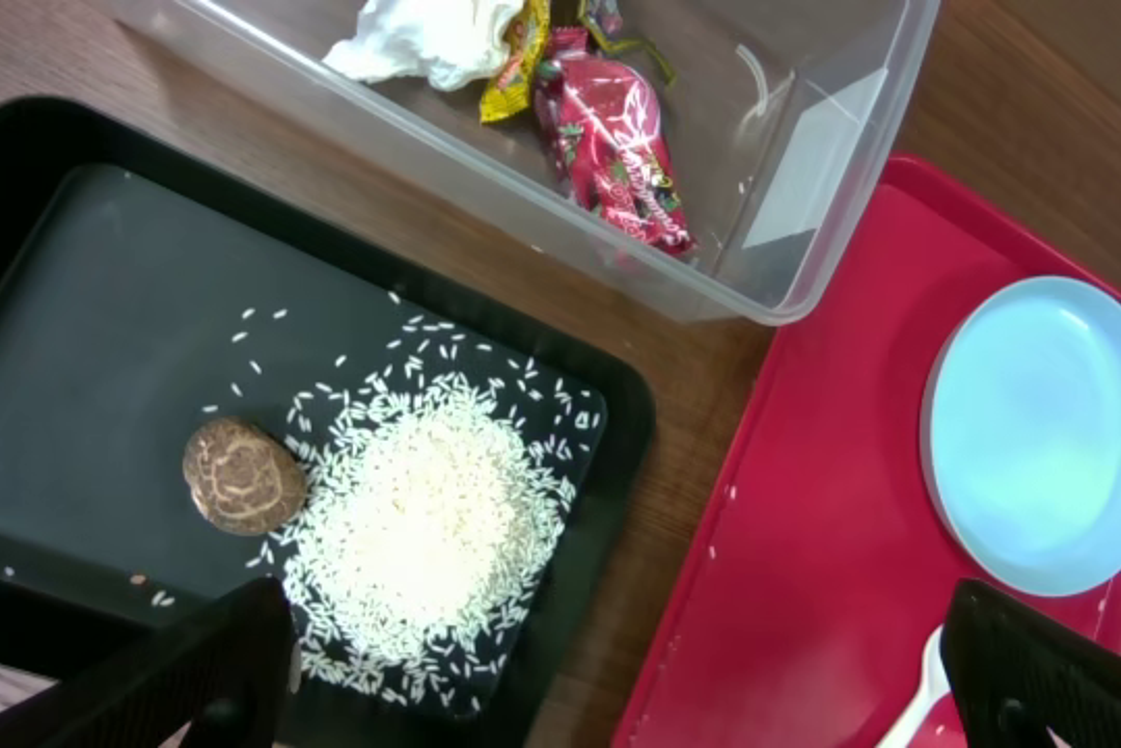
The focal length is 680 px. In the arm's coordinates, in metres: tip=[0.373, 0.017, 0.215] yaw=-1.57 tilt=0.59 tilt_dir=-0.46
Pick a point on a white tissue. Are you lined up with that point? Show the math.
White tissue: at (422, 38)
Where the gripper would land: (481, 481)
Error right in the image ~ -0.032 m
Error up in the image ~ 0.190 m
Image right, in the arm's axes = (cos(yaw), sin(yaw)) = (cos(-1.57), sin(-1.57)) = (0.001, -1.000)
Image up, in the arm's axes = (-sin(yaw), cos(yaw)) = (1.000, 0.001)
Move = error right * image right + error up * image up = -0.032 * (0.001, -1.000) + 0.190 * (1.000, 0.001) = (0.190, 0.032) m
New position = tip + move = (0.373, 0.017) + (0.190, 0.032) = (0.563, 0.049) m
Distance to move = sqrt(0.190**2 + 0.032**2) = 0.193 m
Lined up (within 0.02 m)? 0.193 >= 0.02, so no
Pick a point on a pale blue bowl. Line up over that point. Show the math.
Pale blue bowl: at (1049, 402)
Where the gripper would land: (481, 481)
Error right in the image ~ 0.340 m
Error up in the image ~ 0.043 m
Image right, in the arm's axes = (cos(yaw), sin(yaw)) = (cos(-1.57), sin(-1.57)) = (0.001, -1.000)
Image up, in the arm's axes = (-sin(yaw), cos(yaw)) = (1.000, 0.001)
Move = error right * image right + error up * image up = 0.340 * (0.001, -1.000) + 0.043 * (1.000, 0.001) = (0.043, -0.340) m
New position = tip + move = (0.373, 0.017) + (0.043, -0.340) = (0.416, -0.323) m
Distance to move = sqrt(0.043**2 + (-0.340)**2) = 0.343 m
Lined up already (within 0.02 m)? 0.343 >= 0.02, so no
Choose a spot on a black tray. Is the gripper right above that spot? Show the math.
Black tray: at (63, 175)
Where the gripper would land: (481, 481)
Error right in the image ~ -0.168 m
Error up in the image ~ 0.123 m
Image right, in the arm's axes = (cos(yaw), sin(yaw)) = (cos(-1.57), sin(-1.57)) = (0.001, -1.000)
Image up, in the arm's axes = (-sin(yaw), cos(yaw)) = (1.000, 0.001)
Move = error right * image right + error up * image up = -0.168 * (0.001, -1.000) + 0.123 * (1.000, 0.001) = (0.123, 0.168) m
New position = tip + move = (0.373, 0.017) + (0.123, 0.168) = (0.496, 0.185) m
Distance to move = sqrt(0.123**2 + 0.168**2) = 0.208 m
Lined up (within 0.02 m)? 0.208 >= 0.02, so no
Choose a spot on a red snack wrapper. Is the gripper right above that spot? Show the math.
Red snack wrapper: at (596, 102)
Where the gripper would land: (481, 481)
Error right in the image ~ 0.043 m
Error up in the image ~ 0.168 m
Image right, in the arm's axes = (cos(yaw), sin(yaw)) = (cos(-1.57), sin(-1.57)) = (0.001, -1.000)
Image up, in the arm's axes = (-sin(yaw), cos(yaw)) = (1.000, 0.001)
Move = error right * image right + error up * image up = 0.043 * (0.001, -1.000) + 0.168 * (1.000, 0.001) = (0.168, -0.043) m
New position = tip + move = (0.373, 0.017) + (0.168, -0.043) = (0.541, -0.026) m
Distance to move = sqrt(0.168**2 + (-0.043)**2) = 0.173 m
Lined up (within 0.02 m)? 0.173 >= 0.02, so no
